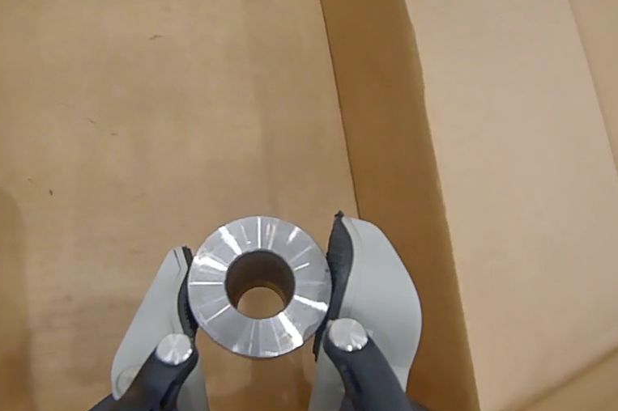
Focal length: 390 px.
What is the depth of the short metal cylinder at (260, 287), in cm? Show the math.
Physical size ≈ 4.0 cm
Edges: (209, 236), (310, 337)
Size in the image = √((310 − 209)² + (337 − 236)²) = 143 px
Depth = focal length × physical size ÷ size in the image = 390 × 4.0 ÷ 143 = 10.9 cm
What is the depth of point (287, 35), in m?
0.210
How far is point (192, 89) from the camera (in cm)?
20.1
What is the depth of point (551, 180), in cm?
18.4
